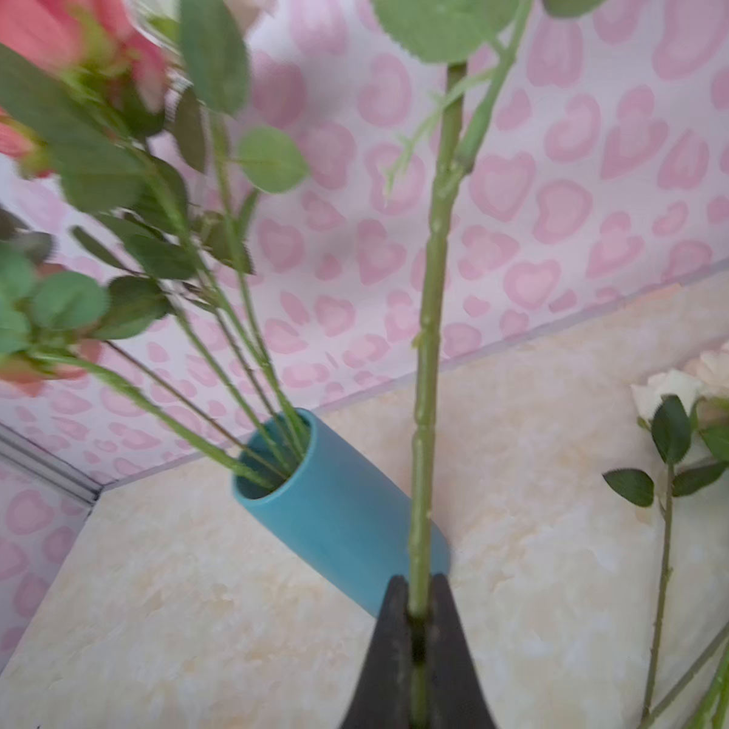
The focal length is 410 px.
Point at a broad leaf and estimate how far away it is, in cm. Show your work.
Pixel: (212, 47)
Opposite edges: (184, 64), (246, 46)
Size in pixels = √((246 - 184)² + (64 - 46)²) = 65 px
True size ≈ 3.5 cm
Distance = focal length · true size / size in pixels = 410 · 3.5 / 65 = 22.1 cm
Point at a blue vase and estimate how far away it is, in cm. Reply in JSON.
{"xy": [334, 512], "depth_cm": 27.7}
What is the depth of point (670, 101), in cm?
40.6
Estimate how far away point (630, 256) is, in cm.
51.3
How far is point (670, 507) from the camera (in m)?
0.336
